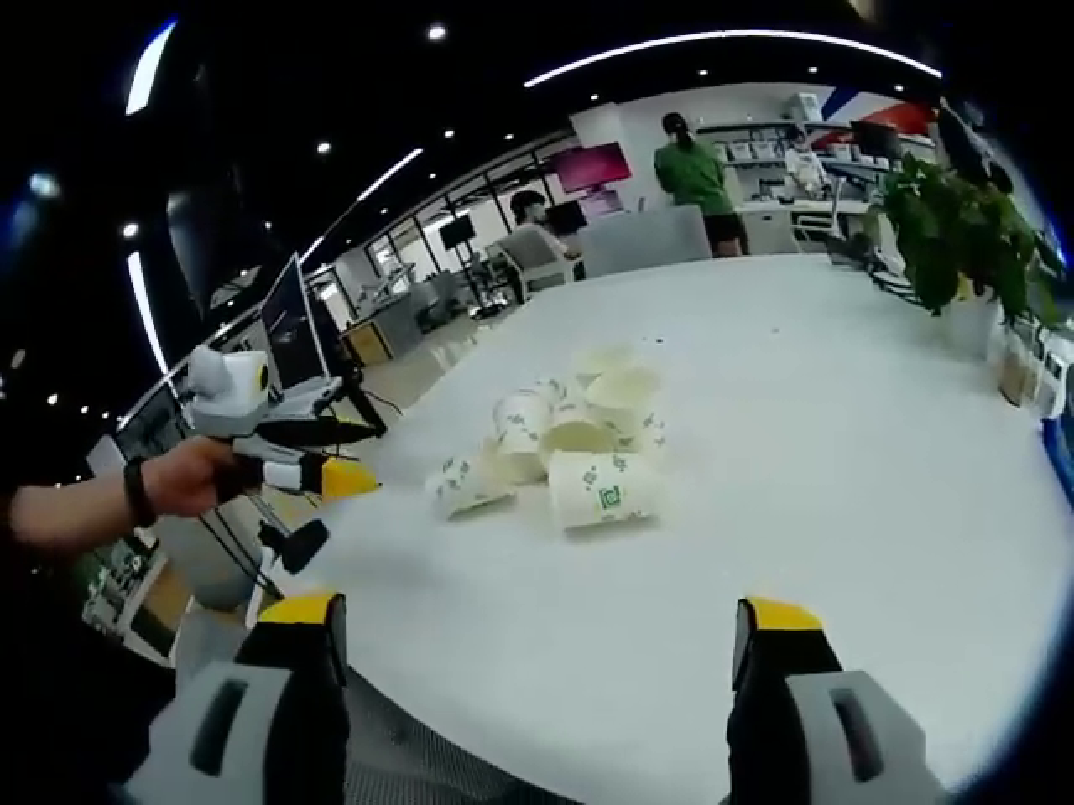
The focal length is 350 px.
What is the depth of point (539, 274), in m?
2.16
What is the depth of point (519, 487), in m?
0.39
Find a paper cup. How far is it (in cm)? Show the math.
Location: (598, 487)
Opposite edges: (551, 489), (660, 489)
Apparent size = 660 - 551 = 109 px
True size: about 8.9 cm
Distance = focal length * true size / apparent size = 350 * 8.9 / 109 = 28.6 cm
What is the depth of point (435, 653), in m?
0.25
